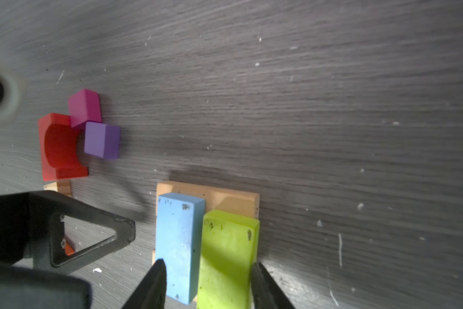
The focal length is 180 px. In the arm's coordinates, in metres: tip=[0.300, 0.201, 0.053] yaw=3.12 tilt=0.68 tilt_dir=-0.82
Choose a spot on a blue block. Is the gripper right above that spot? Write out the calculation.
Blue block: at (180, 209)
Where the gripper would land: (216, 261)
Offset right in the image ~ -0.025 m
Offset up in the image ~ 0.024 m
Image right, in the arm's axes = (cos(yaw), sin(yaw)) = (cos(3.12), sin(3.12)) = (-1.000, 0.022)
Image up, in the arm's axes = (-sin(yaw), cos(yaw)) = (-0.022, -1.000)
Move = offset right * image right + offset up * image up = -0.025 * (-1.000, 0.022) + 0.024 * (-0.022, -1.000) = (0.024, -0.025) m
New position = tip + move = (0.300, 0.201) + (0.024, -0.025) = (0.324, 0.176) m
Distance to move = sqrt(0.024**2 + (-0.025)**2) = 0.035 m
Lined up (within 0.02 m)? 0.035 >= 0.02, so no
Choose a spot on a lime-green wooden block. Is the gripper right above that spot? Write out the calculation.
Lime-green wooden block: at (229, 232)
Where the gripper would land: (216, 261)
Offset right in the image ~ 0.008 m
Offset up in the image ~ 0.016 m
Image right, in the arm's axes = (cos(yaw), sin(yaw)) = (cos(3.12), sin(3.12)) = (-1.000, 0.022)
Image up, in the arm's axes = (-sin(yaw), cos(yaw)) = (-0.022, -1.000)
Move = offset right * image right + offset up * image up = 0.008 * (-1.000, 0.022) + 0.016 * (-0.022, -1.000) = (-0.008, -0.016) m
New position = tip + move = (0.300, 0.201) + (-0.008, -0.016) = (0.292, 0.185) m
Distance to move = sqrt((-0.008)**2 + (-0.016)**2) = 0.018 m
Lined up (within 0.02 m)? 0.018 < 0.02, so yes
